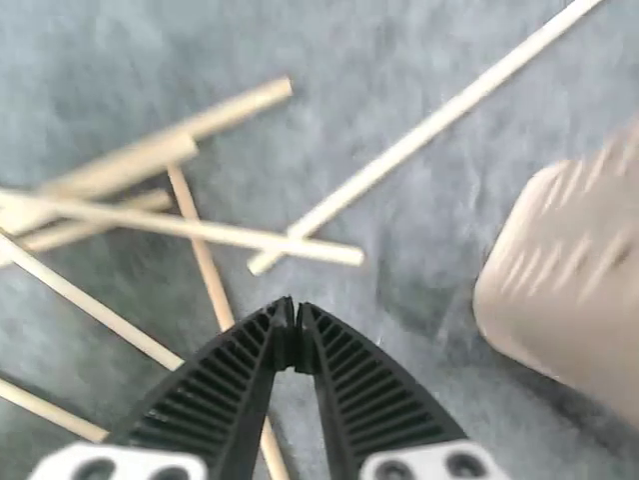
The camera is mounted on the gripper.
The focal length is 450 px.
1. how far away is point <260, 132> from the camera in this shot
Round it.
19 cm
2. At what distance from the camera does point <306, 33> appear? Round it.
19 cm
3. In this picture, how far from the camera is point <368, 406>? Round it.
9 cm
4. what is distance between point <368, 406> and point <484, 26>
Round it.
16 cm
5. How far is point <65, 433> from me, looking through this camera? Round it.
20 cm
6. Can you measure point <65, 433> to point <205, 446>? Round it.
15 cm
